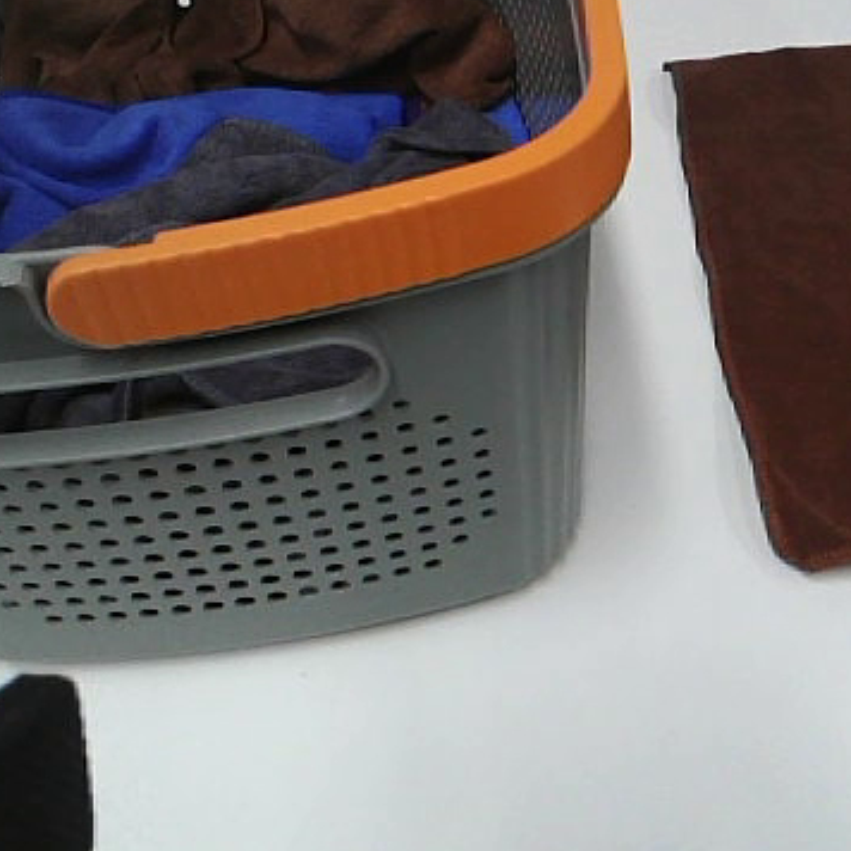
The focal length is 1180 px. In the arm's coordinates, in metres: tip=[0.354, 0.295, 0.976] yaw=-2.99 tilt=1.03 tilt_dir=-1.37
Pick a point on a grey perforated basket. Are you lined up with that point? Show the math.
Grey perforated basket: pixel (398, 491)
Spot straight below the gripper: below the image
Offset right in the image ≈ -0.039 m
Offset up in the image ≈ 0.159 m
Image right, in the arm's axes = (cos(yaw), sin(yaw)) = (cos(-2.99), sin(-2.99)) = (-0.989, -0.151)
Image up, in the arm's axes = (-sin(yaw), cos(yaw)) = (0.151, -0.989)
Move = offset right × image right + offset up × image up = -0.039 × (-0.989, -0.151) + 0.159 × (0.151, -0.989) = (0.063, -0.151) m
New position = tip + move = (0.354, 0.295) + (0.063, -0.151) = (0.417, 0.144) m
Distance to move = √(0.063² + (-0.151)²) = 0.164 m
Lined up (within 0.02 m)? 0.164 ≥ 0.02, so no
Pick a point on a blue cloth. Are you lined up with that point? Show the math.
Blue cloth: pixel (27, 156)
Spot straight below the gripper: below the image
Offset right in the image ≈ -0.192 m
Offset up in the image ≈ 0.326 m
Image right, in the arm's axes = (cos(yaw), sin(yaw)) = (cos(-2.99), sin(-2.99)) = (-0.989, -0.151)
Image up, in the arm's axes = (-sin(yaw), cos(yaw)) = (0.151, -0.989)
Move = offset right × image right + offset up × image up = -0.192 × (-0.989, -0.151) + 0.326 × (0.151, -0.989) = (0.239, -0.293) m
New position = tip + move = (0.354, 0.295) + (0.239, -0.293) = (0.593, 0.002) m
Distance to move = √(0.239² + (-0.293)²) = 0.378 m
Lined up (within 0.02 m)? 0.378 ≥ 0.02, so no
